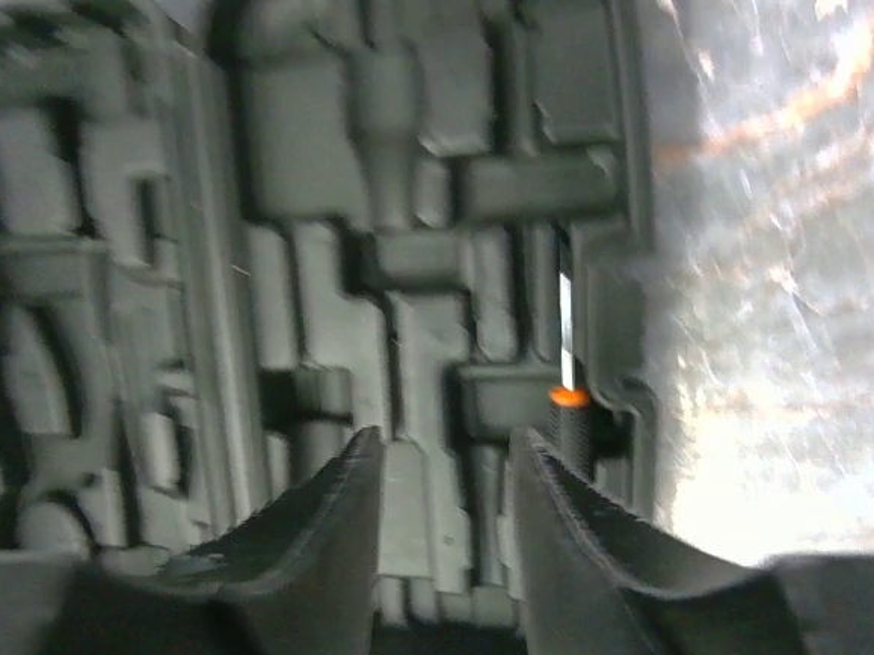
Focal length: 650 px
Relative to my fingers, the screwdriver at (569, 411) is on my right.
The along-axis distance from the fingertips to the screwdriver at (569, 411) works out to 4 centimeters.
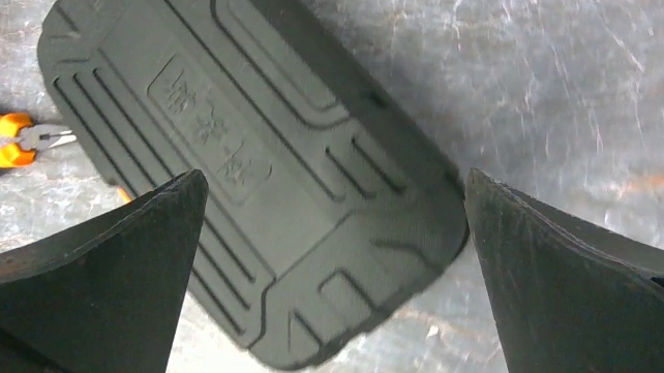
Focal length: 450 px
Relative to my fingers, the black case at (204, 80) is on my left.
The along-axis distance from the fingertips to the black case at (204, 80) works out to 8 centimeters.
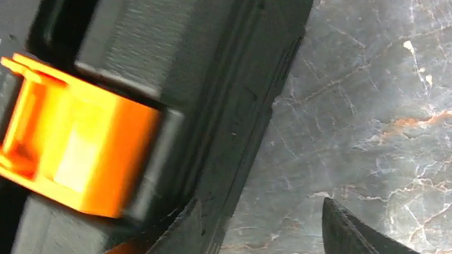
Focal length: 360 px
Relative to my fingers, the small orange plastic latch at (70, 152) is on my left.
